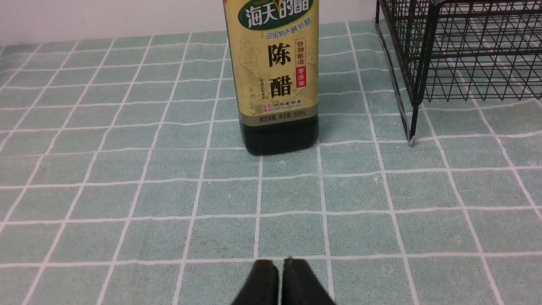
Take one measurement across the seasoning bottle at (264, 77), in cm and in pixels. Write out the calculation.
Actual span ≈ 6.2 cm
Endpoints: (234, 77), (317, 77)
Span in pixels = 317 - 234 = 83 px
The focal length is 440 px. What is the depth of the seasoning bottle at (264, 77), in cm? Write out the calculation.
Distance = focal length × actual span / span in pixels = 440 × 6.2 / 83 = 32.9 cm
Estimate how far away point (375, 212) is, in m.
0.32
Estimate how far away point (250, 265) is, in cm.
28.8
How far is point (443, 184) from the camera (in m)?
0.33
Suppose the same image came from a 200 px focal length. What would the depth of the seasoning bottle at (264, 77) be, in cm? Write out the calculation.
Distance = focal length × actual span / span in pixels = 200 × 6.2 / 83 = 14.9 cm
